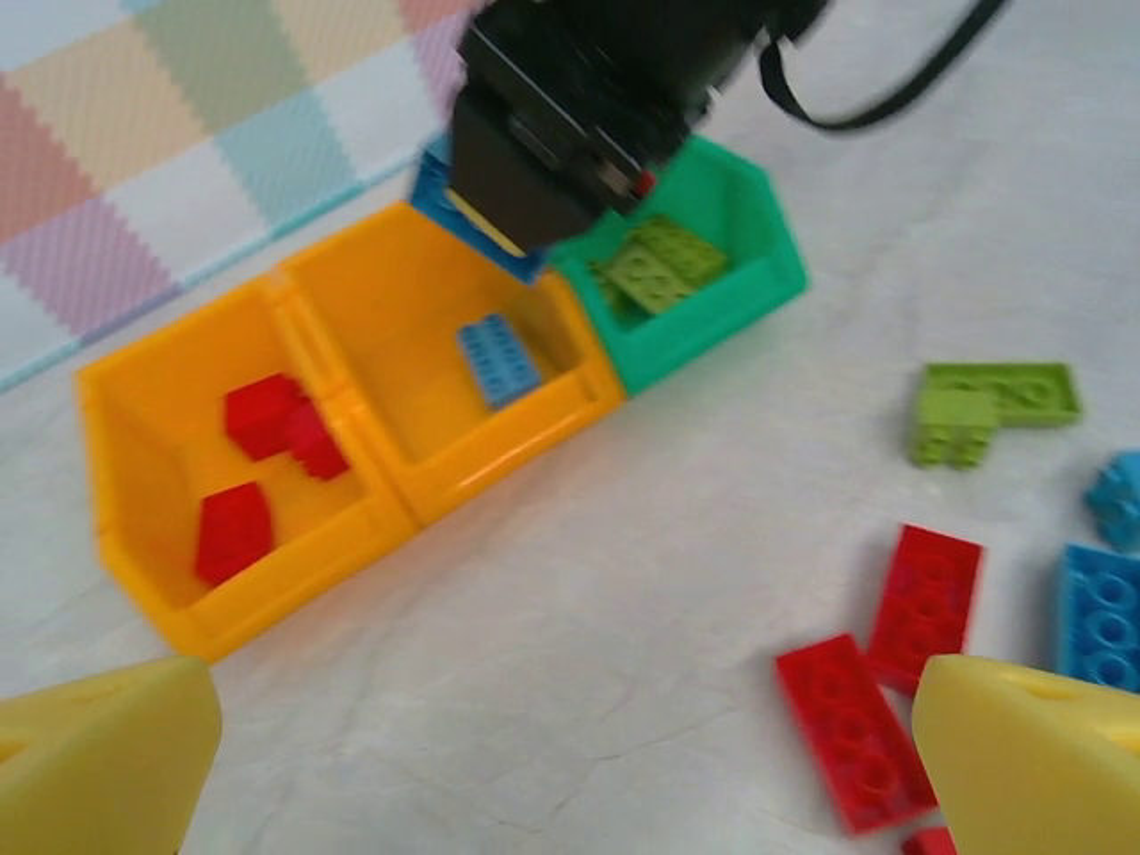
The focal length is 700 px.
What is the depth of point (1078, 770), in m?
0.065
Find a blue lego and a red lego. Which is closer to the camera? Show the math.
Blue lego: pixel (504, 373), depth ~ 39.1 cm
Red lego: pixel (864, 752), depth ~ 24.6 cm
Comparison: 24.6 < 39.1
Closer to the camera: red lego
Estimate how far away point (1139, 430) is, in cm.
31.8
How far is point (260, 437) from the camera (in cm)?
40.3
